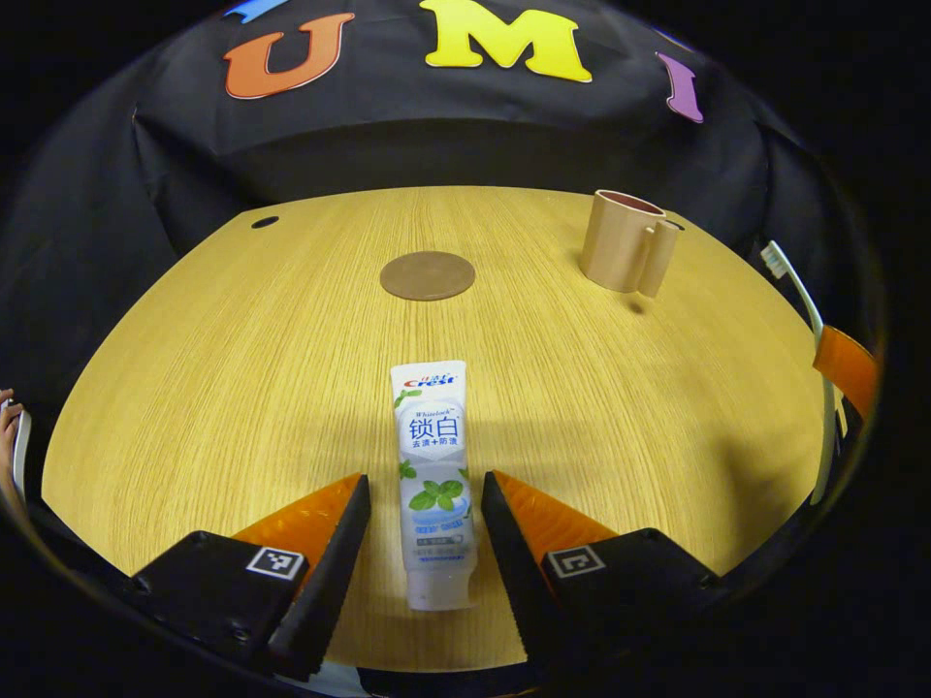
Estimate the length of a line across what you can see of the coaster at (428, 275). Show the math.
Actual size ≈ 9.3 cm
Opposite edges: (380, 276), (475, 276)
Apparent size = 475 - 380 = 95 px
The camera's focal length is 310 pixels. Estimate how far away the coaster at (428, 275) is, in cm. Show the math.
Depth = focal length × actual size / apparent size = 310 × 9.3 / 95 = 30.3 cm
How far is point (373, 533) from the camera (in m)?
0.13
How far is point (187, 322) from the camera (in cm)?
26.1
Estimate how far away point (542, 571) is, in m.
0.07
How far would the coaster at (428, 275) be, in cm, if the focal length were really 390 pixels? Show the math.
Depth = focal length × actual size / apparent size = 390 × 9.3 / 95 = 38.2 cm
